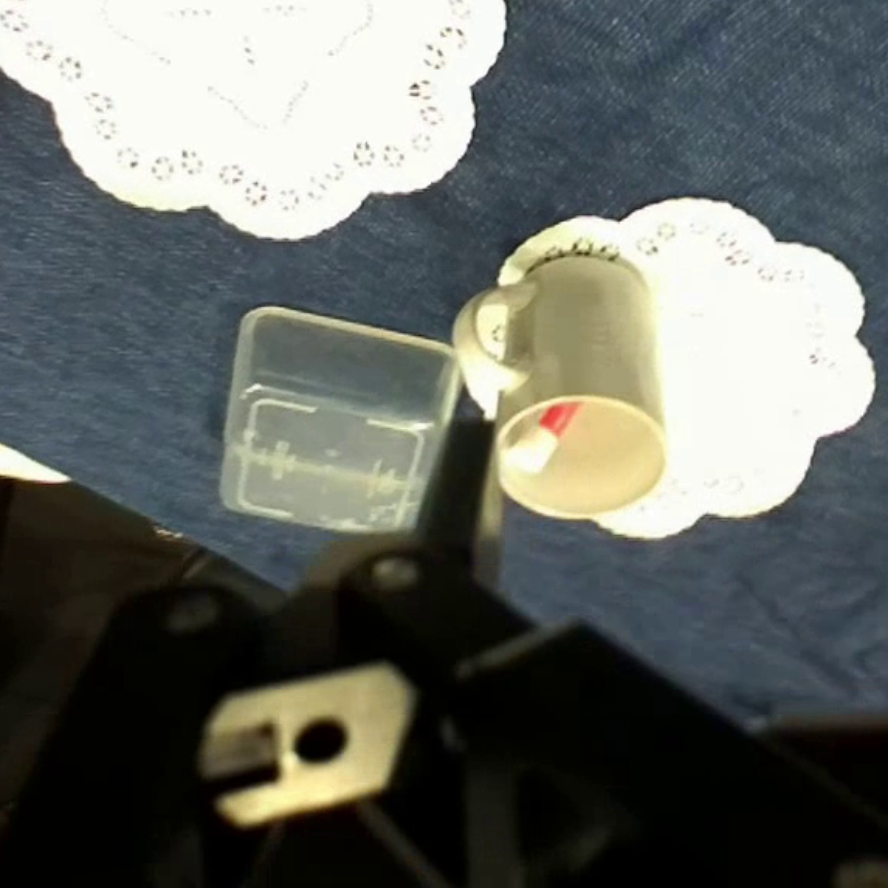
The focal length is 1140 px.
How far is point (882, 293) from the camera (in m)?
0.644
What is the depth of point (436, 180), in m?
0.595
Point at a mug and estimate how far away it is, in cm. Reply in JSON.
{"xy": [555, 332], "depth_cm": 56.8}
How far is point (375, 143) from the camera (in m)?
0.580
